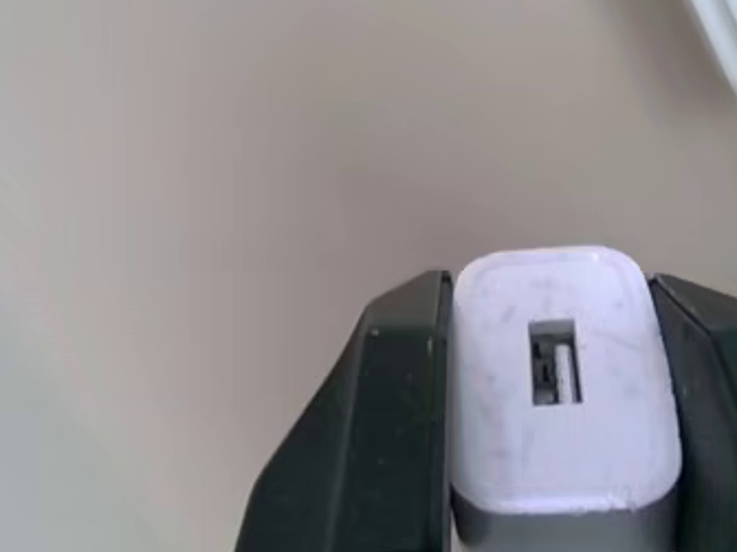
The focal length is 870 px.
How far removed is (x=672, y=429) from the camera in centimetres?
8.1

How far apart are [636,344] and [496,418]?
0.017m

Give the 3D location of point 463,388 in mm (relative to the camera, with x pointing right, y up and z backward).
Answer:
(10, -11, -88)

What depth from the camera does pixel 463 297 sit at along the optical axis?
0.321 ft

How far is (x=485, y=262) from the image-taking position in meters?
0.102

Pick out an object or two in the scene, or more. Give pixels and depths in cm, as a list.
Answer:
- white charger [564, 456]: 8.1 cm

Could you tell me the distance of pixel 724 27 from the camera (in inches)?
5.50

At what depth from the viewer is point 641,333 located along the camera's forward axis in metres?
0.090

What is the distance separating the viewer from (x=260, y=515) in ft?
0.225

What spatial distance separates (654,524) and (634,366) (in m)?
0.016

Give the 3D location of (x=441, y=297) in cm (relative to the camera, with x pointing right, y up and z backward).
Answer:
(0.8, -0.2, -9.6)

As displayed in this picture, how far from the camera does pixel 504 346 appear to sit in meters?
0.091

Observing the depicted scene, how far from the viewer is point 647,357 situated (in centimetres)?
8.8
